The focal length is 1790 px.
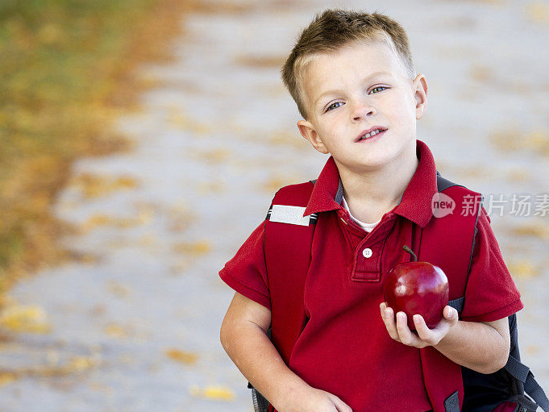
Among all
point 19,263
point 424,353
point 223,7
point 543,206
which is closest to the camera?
point 424,353

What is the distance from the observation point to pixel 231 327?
396 cm

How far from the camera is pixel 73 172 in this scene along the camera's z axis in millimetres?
10313

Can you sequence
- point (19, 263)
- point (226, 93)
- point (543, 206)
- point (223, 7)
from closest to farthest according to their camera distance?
1. point (19, 263)
2. point (543, 206)
3. point (226, 93)
4. point (223, 7)

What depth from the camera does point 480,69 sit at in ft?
45.3

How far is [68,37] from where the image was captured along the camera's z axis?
14450 mm

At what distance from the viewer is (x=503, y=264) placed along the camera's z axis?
374 cm

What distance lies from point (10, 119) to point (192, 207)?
2168 millimetres

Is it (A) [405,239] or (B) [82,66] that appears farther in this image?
(B) [82,66]

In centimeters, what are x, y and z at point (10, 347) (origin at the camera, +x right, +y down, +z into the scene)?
(-106, 57, 721)

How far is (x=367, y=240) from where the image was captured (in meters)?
3.64

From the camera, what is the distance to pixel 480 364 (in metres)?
3.68

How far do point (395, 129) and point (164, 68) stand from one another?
1026 cm

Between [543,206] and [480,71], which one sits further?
[480,71]

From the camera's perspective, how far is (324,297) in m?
3.68

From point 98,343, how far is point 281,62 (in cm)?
716

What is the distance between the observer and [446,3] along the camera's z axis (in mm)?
17596

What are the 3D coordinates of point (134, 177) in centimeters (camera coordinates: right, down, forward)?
(-80, -16, 1022)

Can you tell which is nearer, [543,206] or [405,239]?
[405,239]

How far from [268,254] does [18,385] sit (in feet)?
10.4

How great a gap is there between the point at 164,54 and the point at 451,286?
35.8 feet

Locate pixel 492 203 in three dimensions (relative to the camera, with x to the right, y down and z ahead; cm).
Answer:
(114, -1, 937)

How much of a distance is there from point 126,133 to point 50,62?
2.09 meters
